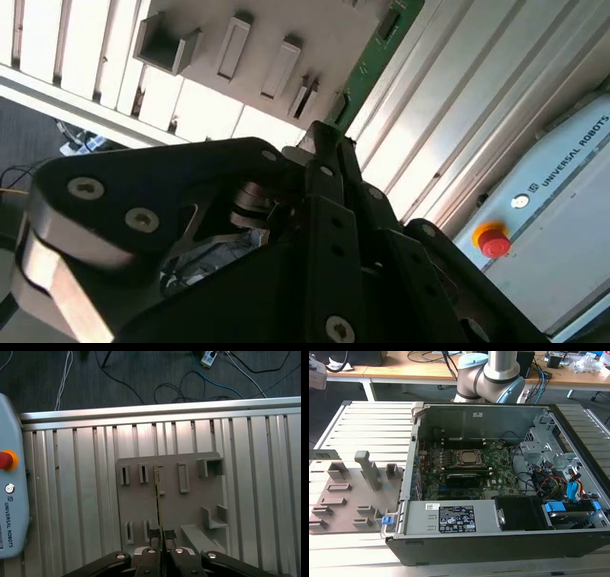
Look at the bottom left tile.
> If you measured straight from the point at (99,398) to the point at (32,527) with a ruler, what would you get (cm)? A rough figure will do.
101 centimeters
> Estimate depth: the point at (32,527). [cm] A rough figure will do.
36 centimeters
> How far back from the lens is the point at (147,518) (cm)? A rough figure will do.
36 centimeters
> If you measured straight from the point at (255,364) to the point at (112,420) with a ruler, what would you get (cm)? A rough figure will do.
134 centimeters
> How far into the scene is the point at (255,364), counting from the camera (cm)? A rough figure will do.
126 centimeters
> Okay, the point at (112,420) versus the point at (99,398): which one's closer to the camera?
The point at (112,420)
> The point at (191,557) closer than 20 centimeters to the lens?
Yes
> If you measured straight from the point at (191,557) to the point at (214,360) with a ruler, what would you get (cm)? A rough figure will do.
143 centimeters
